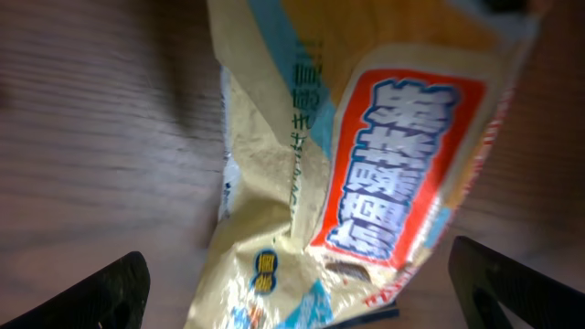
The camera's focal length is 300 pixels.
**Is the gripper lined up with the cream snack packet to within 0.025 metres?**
No

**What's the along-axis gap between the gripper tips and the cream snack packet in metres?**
0.018

